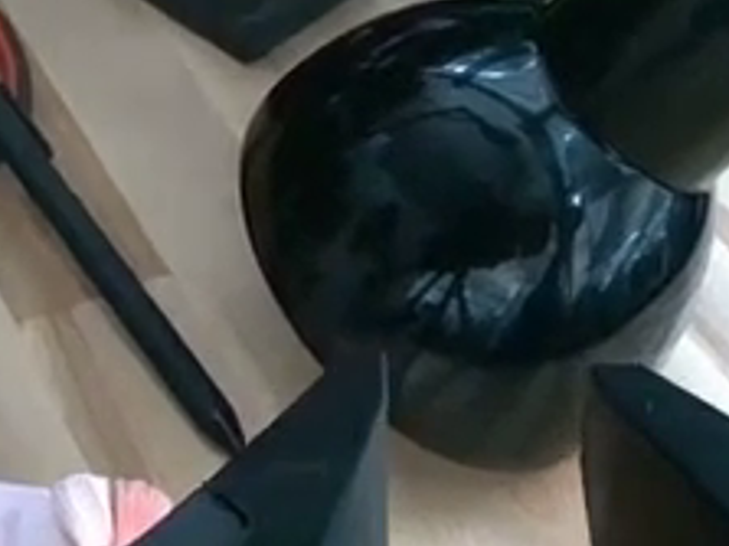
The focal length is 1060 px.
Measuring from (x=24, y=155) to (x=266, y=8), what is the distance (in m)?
0.102

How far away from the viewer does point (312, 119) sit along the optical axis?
25.3 cm

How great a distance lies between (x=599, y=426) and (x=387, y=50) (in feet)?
0.559

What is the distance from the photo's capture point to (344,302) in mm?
243

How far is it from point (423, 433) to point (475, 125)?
2.86 inches

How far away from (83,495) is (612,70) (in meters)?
0.136

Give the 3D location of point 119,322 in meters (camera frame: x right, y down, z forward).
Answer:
(-0.063, 0.012, 0.275)

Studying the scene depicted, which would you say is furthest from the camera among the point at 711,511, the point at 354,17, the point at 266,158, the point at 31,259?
the point at 354,17

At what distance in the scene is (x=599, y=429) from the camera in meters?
0.095

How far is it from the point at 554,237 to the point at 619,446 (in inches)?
5.97

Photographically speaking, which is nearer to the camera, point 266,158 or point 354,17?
point 266,158

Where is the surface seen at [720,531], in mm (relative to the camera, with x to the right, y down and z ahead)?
(24, 17, 70)

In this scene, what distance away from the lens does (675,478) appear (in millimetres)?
77

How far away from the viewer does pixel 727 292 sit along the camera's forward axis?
13.29 inches

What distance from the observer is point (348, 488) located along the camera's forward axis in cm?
7.6

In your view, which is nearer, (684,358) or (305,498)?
(305,498)

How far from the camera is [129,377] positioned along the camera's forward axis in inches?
10.45

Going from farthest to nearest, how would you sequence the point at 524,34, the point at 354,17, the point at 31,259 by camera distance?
the point at 354,17 → the point at 31,259 → the point at 524,34

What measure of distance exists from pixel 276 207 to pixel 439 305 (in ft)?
0.150

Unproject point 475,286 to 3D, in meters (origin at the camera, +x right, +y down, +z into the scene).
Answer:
(0.025, 0.003, 0.239)

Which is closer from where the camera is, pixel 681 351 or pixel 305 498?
pixel 305 498

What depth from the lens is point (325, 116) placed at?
252 mm

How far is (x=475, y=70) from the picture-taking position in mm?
239
